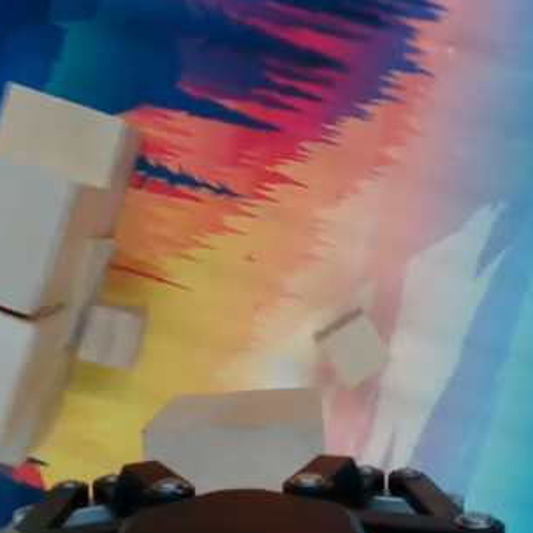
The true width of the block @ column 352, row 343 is 0.029 metres.
